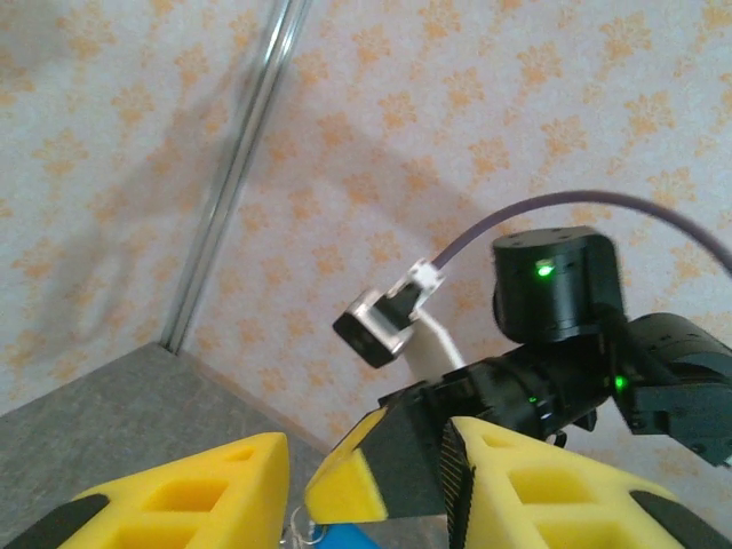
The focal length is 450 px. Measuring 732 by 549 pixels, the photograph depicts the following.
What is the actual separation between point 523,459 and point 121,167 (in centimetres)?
57.3

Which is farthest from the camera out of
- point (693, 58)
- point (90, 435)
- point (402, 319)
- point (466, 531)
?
point (90, 435)

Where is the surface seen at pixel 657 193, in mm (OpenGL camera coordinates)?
(368, 101, -553)

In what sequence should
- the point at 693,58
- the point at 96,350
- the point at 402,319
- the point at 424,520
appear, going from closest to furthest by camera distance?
the point at 402,319, the point at 693,58, the point at 96,350, the point at 424,520

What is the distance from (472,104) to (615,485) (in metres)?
0.60

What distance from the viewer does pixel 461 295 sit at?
0.66 meters

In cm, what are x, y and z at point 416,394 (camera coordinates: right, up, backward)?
(3.1, -6.4, -24.5)

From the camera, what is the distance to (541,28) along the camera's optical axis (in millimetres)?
550

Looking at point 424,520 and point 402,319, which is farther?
point 424,520

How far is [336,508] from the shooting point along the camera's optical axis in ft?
0.72

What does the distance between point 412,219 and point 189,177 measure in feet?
1.08

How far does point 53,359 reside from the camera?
592mm

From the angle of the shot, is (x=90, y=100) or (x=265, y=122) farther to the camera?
(x=265, y=122)

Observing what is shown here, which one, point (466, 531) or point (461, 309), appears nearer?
point (466, 531)

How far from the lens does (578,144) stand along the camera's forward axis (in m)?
0.57

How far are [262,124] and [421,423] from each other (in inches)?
22.61

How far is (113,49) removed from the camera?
43.9cm

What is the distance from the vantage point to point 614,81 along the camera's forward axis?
539 mm

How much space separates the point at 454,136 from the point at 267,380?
51.4 centimetres

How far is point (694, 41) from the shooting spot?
50.5 cm

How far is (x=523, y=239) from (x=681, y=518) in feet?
0.78

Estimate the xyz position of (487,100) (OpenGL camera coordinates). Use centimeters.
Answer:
(16.7, 23.1, -58.9)

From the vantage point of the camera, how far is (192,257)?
2.483 feet
